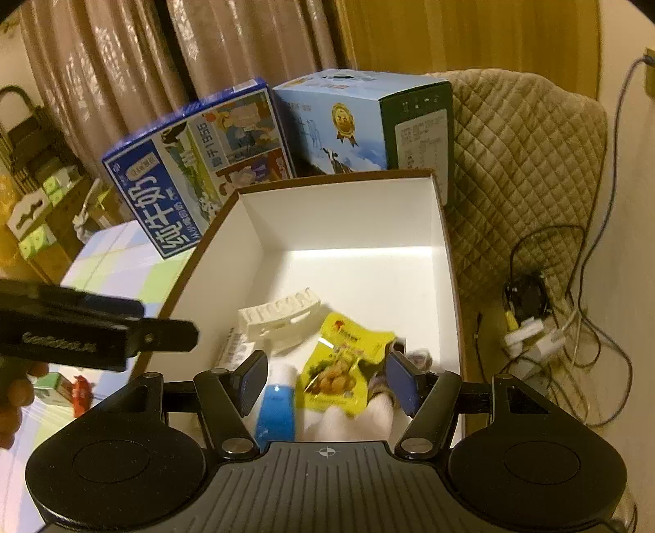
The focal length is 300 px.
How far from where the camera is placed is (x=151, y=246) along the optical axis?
560 millimetres

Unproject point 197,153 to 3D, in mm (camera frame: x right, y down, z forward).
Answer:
(-194, -197, 405)

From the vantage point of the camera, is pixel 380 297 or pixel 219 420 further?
pixel 380 297

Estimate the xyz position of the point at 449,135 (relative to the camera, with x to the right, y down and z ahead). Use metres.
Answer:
(0.162, -0.196, 0.348)

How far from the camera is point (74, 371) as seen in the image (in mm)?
374

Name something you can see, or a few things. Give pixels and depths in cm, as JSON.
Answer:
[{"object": "quilted chair", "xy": [520, 164], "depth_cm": 45.2}, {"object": "blue tube", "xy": [276, 414], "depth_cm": 26.6}]

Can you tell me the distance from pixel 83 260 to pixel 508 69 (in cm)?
102.7

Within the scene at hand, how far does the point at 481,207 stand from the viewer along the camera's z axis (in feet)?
1.671

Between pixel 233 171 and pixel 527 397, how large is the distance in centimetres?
47.6

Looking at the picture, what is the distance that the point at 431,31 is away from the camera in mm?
353

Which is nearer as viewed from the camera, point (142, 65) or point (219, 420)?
point (219, 420)

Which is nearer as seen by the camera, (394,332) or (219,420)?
(219,420)

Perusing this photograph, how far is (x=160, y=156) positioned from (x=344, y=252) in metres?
0.314

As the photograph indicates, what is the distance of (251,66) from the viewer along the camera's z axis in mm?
1064

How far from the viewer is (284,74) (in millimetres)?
1158

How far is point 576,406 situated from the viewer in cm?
45.0

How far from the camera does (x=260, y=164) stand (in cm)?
45.1

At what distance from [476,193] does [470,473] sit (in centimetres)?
54.6
